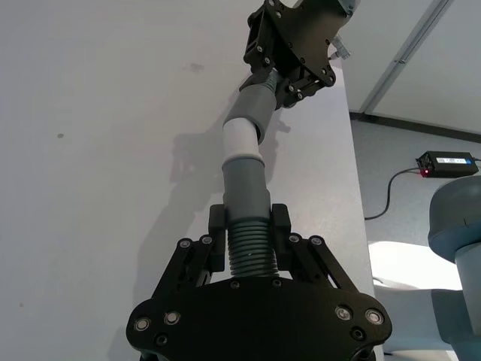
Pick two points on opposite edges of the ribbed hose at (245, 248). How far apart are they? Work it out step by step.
True size ≈ 2.3 cm
Endpoints: (228, 251), (271, 246)
Size in pixels = √((271 - 228)² + (251 - 246)²) = 43 px
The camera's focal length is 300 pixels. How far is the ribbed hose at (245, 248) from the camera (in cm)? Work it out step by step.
Distance = focal length × true size / size in pixels = 300 × 2.3 / 43 = 16.0 cm
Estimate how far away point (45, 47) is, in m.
0.358
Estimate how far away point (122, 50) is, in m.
0.393
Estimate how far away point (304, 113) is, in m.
0.385
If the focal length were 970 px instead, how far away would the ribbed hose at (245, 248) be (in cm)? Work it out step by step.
Distance = focal length × true size / size in pixels = 970 × 2.3 / 43 = 51.9 cm
